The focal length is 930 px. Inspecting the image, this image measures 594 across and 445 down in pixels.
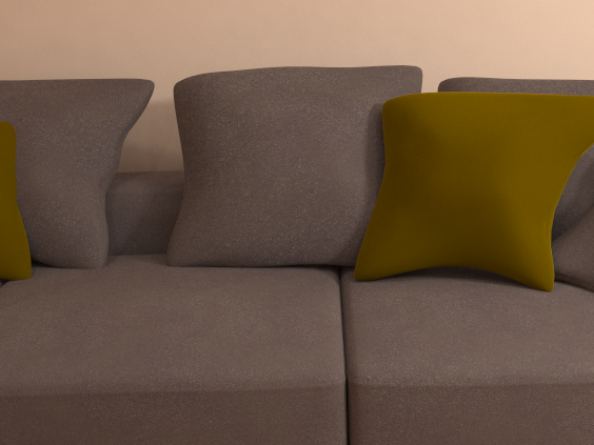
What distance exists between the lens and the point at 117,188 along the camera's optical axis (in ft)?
9.73

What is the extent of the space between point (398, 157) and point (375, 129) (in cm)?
19

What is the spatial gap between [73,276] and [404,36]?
142 cm

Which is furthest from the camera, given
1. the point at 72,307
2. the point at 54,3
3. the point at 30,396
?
the point at 54,3

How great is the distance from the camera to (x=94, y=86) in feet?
9.82

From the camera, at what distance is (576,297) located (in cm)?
232

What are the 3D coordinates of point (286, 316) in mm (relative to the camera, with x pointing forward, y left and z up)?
(2308, 25, -231)

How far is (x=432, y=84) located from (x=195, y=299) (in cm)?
135

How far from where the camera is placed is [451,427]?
2.04 metres

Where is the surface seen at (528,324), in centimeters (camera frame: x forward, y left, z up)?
(218, -54, -24)

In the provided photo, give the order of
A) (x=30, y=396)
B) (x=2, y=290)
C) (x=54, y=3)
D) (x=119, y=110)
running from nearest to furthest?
1. (x=30, y=396)
2. (x=2, y=290)
3. (x=119, y=110)
4. (x=54, y=3)

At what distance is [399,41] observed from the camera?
10.7 feet

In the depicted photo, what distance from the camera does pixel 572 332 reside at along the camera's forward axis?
2.14 metres

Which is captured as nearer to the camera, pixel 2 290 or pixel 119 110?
pixel 2 290

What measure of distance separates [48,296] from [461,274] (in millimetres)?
1123

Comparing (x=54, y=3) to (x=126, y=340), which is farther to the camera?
(x=54, y=3)

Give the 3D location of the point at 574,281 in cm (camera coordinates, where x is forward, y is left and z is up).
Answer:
(238, -70, -15)

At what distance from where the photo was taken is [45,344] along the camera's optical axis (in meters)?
2.18

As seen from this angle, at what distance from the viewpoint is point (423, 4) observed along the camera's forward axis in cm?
323

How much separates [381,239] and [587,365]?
0.72m

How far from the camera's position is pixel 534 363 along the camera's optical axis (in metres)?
2.03

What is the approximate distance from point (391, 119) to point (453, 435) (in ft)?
3.21

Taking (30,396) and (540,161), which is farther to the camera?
(540,161)
